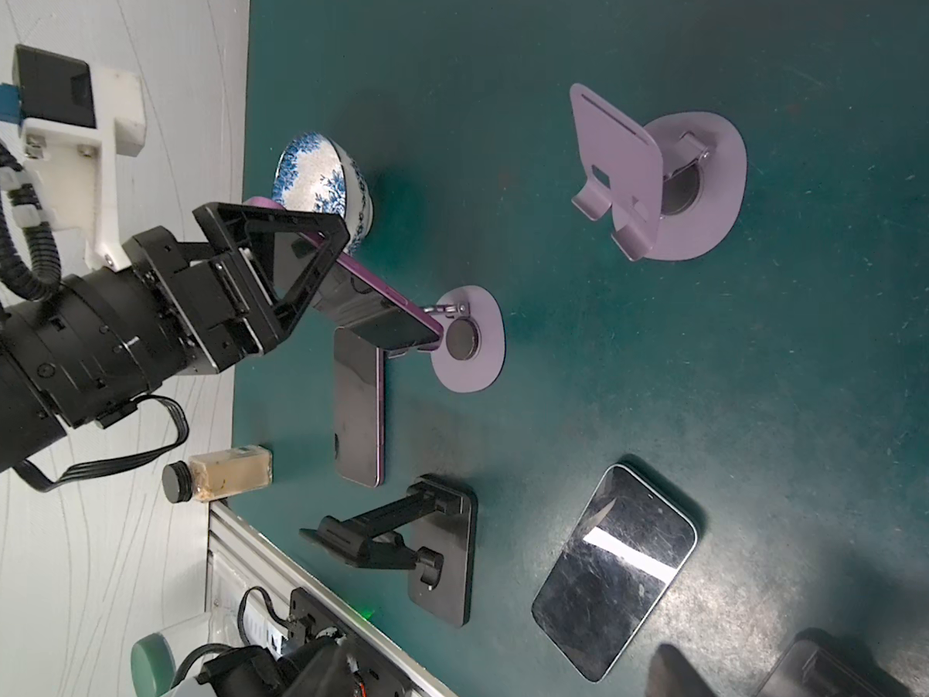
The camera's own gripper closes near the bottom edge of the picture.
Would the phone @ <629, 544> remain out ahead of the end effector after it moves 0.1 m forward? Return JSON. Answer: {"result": true}
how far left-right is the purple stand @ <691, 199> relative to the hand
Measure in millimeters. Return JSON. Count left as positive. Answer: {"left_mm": -122}
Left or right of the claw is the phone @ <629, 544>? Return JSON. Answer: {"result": "right"}
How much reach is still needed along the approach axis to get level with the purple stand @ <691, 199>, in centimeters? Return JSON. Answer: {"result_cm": 27.6}
